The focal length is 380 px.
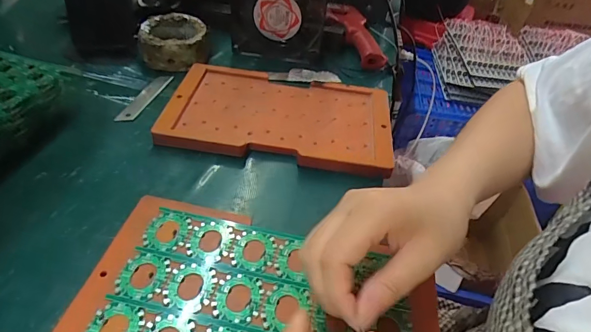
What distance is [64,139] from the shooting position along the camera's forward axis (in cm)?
37.3

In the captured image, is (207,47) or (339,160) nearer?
(339,160)

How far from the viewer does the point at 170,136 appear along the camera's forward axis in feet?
1.226

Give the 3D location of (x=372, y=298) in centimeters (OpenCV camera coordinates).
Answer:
(4.2, 7.2, 21.1)

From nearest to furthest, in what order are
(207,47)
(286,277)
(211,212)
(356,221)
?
1. (356,221)
2. (286,277)
3. (211,212)
4. (207,47)

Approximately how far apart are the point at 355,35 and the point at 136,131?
13.12 inches

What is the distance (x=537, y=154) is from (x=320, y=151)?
18.9 centimetres

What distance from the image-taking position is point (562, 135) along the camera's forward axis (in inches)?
11.96

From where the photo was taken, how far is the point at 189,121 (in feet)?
1.307

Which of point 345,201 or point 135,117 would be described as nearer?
point 345,201

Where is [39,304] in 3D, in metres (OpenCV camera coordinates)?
(-0.174, 0.094, 0.261)

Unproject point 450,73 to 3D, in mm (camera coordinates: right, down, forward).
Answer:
(430, -258, 1069)

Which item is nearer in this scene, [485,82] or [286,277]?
[286,277]

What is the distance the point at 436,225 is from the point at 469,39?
3.547ft

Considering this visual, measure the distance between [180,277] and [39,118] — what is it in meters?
0.226

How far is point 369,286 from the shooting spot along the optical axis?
0.700 ft

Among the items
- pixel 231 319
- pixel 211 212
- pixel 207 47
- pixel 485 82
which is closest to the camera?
pixel 231 319

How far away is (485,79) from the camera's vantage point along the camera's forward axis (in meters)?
1.024

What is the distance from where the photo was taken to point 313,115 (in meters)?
0.429

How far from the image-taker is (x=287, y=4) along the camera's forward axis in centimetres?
47.0

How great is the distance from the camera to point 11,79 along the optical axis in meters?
0.355

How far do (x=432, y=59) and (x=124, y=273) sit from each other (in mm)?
1249

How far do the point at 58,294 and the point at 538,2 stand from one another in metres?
2.538
